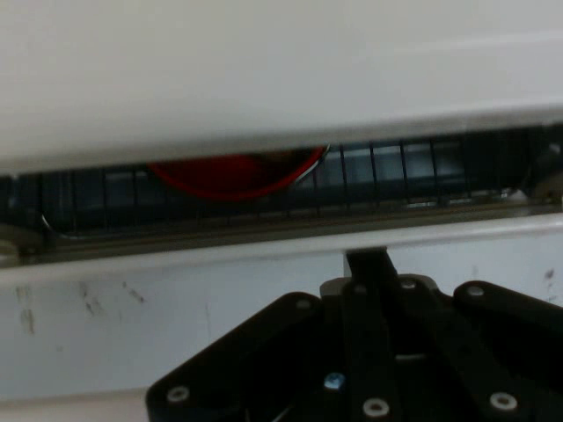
lens-to-point (431, 189) distance ... 45 cm
sensor-to-point (369, 203) distance ... 45 cm
point (90, 284) camera distance ... 46 cm
